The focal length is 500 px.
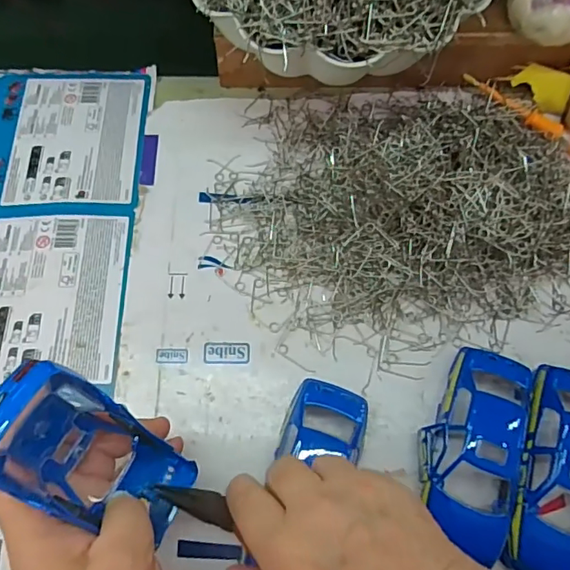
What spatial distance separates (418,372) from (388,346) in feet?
0.09

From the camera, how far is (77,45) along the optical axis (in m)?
0.58

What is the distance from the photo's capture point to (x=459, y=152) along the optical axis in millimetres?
378

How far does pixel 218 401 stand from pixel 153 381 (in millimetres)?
48

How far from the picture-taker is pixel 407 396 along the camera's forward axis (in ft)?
1.18

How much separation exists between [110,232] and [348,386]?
0.22m

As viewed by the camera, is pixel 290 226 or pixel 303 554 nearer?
pixel 303 554

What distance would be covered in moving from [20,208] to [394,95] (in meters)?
0.34

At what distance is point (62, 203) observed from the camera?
0.40 meters

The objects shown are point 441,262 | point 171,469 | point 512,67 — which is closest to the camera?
point 171,469

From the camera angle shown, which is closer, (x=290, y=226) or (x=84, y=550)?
(x=84, y=550)

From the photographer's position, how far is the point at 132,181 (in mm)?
410

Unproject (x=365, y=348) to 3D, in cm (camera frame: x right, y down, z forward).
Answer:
(5.8, 4.5, 37.2)

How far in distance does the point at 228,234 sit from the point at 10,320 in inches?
6.89

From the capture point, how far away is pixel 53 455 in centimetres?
25.1

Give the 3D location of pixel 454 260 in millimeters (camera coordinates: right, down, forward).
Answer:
(123, -19, 374)

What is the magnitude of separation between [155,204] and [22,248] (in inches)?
4.29

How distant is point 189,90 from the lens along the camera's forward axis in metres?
0.45

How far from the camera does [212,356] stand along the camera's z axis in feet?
1.19

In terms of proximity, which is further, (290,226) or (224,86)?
(224,86)

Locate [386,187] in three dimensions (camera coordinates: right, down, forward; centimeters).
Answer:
(7.2, -7.1, 36.0)

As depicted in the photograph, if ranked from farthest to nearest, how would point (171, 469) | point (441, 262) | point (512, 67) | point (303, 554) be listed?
1. point (512, 67)
2. point (441, 262)
3. point (171, 469)
4. point (303, 554)

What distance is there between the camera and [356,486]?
0.774 ft
